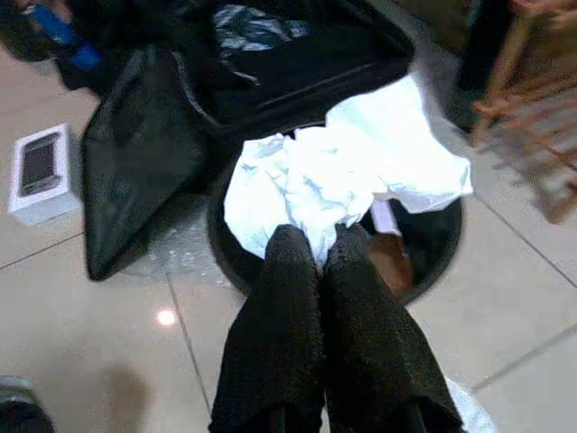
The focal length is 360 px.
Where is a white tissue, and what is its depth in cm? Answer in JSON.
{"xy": [315, 180], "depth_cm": 10.0}
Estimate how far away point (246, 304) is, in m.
0.068
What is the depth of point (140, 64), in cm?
73.6
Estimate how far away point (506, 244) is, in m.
0.568
